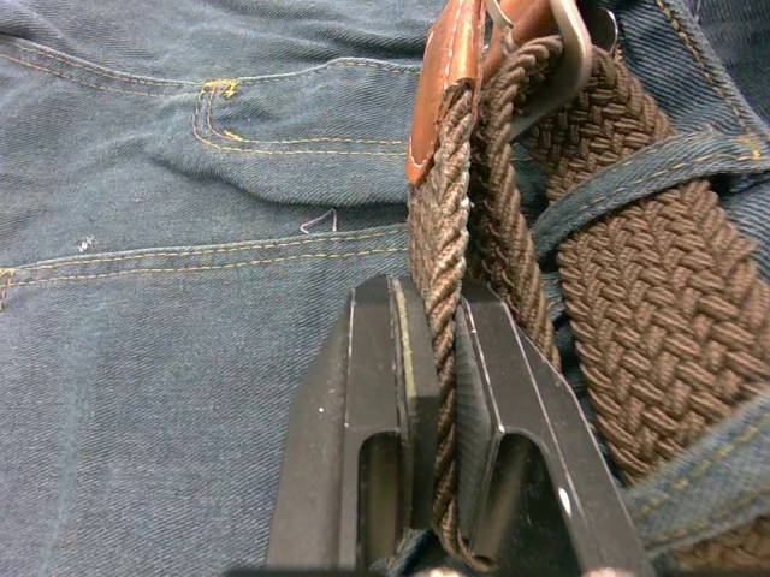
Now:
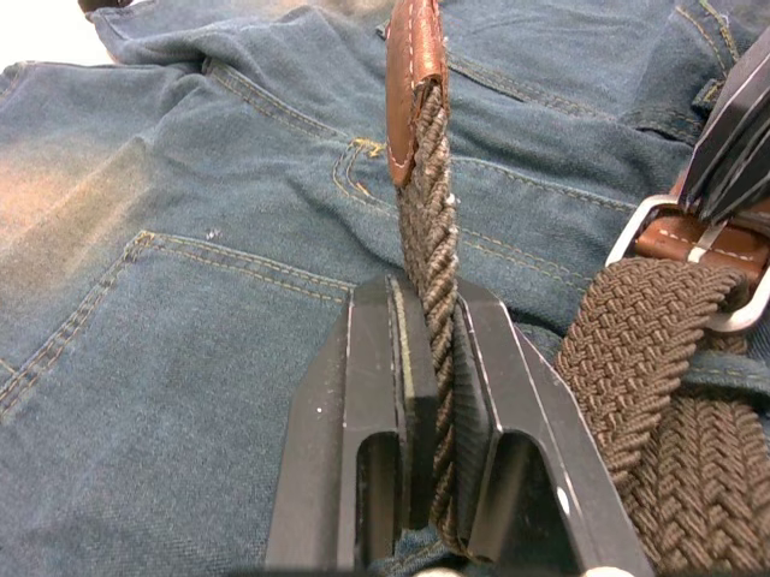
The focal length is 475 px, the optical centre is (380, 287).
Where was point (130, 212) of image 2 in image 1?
out of view
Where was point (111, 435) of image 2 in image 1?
[57, 510]
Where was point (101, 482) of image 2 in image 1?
[65, 567]
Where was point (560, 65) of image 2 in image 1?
out of view
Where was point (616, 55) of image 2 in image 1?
out of view
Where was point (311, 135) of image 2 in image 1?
[153, 96]
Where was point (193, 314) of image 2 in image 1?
[97, 340]
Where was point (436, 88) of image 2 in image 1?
moved
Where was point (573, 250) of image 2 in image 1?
hidden
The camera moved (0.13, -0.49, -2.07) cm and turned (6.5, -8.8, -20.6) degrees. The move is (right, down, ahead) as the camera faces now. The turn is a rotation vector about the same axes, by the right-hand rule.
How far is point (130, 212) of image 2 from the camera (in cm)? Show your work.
Match in image 1: out of view, so can't triangulate
Estimated depth: about 24.6 cm
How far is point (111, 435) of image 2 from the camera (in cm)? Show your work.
Match in image 1: (57, 510)
Lens distortion: small
With the camera's turn undone = (57, 510) rotated by (-6.5, 8.8, 20.6) degrees = (80, 441)
Shift in x = 80 - 111 = -31 px
Pixels from centre = 80 - 380 = -300 px
Depth = (focal length * move right - pixels from centre * move ahead) / shift = (475 * 0.13 - (-300) * (-2.07)) / (-31) = (61.75 - 621) / (-31) = -559.25 / (-31) = 18.0 cm
